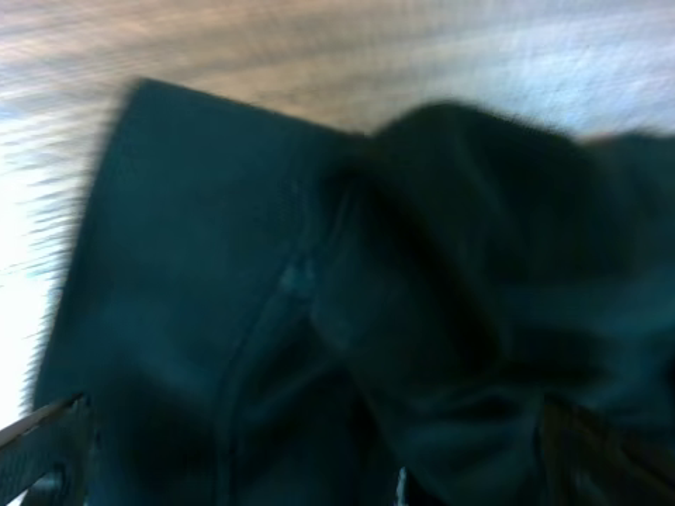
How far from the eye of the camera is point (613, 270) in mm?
185

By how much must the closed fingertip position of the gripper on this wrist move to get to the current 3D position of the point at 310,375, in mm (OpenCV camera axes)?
(-5, 8, 61)

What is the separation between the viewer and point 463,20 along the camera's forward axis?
16.0cm

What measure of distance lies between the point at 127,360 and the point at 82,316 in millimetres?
19

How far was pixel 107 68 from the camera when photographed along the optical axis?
127 millimetres

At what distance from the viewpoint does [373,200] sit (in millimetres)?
153

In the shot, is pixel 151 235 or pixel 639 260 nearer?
pixel 151 235

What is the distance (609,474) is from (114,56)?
15.1cm

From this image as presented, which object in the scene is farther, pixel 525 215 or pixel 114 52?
pixel 525 215

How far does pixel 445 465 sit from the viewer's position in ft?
0.559

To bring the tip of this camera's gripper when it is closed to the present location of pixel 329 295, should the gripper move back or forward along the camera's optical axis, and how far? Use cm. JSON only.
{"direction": "forward", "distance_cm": 5.9}

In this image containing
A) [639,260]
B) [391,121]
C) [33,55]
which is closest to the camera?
[33,55]

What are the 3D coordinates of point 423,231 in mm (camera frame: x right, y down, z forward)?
(29, -7, 158)

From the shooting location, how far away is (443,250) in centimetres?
16.1

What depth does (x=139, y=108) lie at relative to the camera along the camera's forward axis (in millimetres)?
131

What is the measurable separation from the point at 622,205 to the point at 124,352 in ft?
0.632

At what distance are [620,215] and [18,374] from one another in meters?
0.220

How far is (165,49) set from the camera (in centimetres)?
13.1

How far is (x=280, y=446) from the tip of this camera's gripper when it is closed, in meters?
0.072

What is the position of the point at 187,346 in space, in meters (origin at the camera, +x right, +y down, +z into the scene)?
(-0.048, 0.030, 0.143)

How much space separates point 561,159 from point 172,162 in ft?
0.463

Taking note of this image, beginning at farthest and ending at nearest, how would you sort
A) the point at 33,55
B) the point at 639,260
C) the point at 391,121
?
the point at 639,260 > the point at 391,121 > the point at 33,55

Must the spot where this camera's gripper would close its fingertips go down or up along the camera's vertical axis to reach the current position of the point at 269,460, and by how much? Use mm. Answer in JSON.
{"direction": "down", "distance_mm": 38}

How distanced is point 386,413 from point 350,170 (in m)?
0.086

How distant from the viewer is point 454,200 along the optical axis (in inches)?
6.40

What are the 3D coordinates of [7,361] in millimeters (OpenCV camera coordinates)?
(-96, 32, 128)

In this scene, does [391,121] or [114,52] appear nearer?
[114,52]
